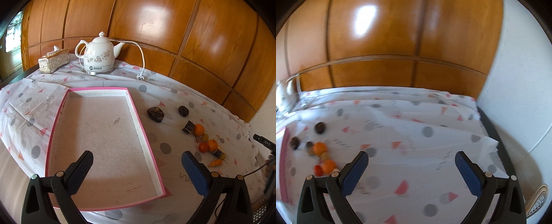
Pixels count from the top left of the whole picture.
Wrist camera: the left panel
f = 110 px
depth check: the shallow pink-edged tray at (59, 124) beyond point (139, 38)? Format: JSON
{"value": false}
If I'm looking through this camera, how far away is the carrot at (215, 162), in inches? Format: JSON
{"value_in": 8.7}
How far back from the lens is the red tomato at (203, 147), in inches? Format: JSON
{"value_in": 9.7}
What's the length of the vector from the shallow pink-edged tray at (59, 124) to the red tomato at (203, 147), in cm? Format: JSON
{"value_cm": 36.9}
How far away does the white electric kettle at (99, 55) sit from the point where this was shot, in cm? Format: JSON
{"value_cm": 35.5}
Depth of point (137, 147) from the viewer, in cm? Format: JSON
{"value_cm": 21.5}
